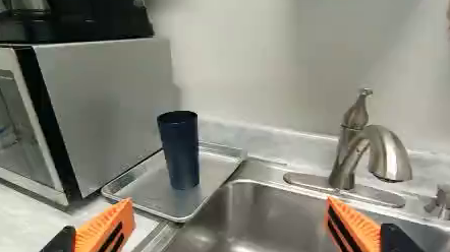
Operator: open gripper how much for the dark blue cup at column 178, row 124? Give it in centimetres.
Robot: 7 centimeters
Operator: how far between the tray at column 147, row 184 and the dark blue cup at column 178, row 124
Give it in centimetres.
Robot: 18 centimeters
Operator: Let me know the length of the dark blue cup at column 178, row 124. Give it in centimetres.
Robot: 18 centimeters
